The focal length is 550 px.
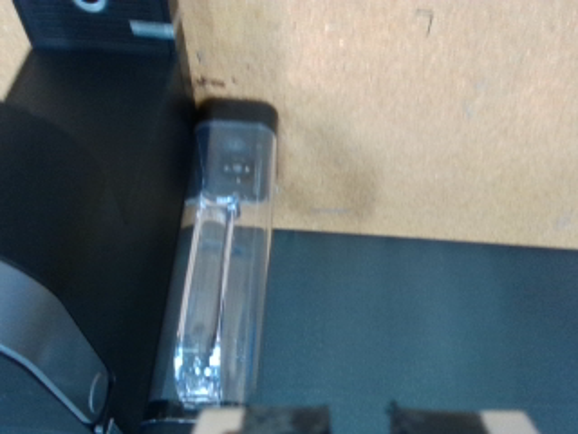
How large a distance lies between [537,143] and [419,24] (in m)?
0.19

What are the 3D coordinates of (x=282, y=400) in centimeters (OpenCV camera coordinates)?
(-1.6, 19.2, 57.8)

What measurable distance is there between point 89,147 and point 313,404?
1.145 feet

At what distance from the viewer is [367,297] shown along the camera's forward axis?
25.36 inches

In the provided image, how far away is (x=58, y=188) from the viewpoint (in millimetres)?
270

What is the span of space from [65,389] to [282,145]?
34.3cm

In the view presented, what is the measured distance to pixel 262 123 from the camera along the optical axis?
0.50 m

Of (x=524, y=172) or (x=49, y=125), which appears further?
(x=524, y=172)

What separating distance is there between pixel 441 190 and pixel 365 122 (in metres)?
0.14

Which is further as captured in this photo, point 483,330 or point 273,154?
point 483,330

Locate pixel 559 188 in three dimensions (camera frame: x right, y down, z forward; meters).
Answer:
(0.276, -0.029, 0.589)

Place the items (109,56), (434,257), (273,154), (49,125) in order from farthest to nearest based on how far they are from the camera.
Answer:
(434,257) → (273,154) → (109,56) → (49,125)

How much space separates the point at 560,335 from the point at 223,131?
0.44 meters

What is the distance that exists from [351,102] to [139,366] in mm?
291

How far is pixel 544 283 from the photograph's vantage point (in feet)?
2.16

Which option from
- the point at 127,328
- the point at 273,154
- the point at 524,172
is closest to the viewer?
the point at 127,328

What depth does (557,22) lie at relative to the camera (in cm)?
43.1

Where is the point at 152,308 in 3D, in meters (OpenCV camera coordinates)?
(-0.107, 0.068, 0.407)

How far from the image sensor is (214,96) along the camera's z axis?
51.7cm

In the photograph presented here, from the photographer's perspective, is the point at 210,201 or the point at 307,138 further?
the point at 307,138

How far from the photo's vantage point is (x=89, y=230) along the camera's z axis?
0.950 feet

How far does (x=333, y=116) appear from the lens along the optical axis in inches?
20.72

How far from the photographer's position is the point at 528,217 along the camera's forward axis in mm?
633
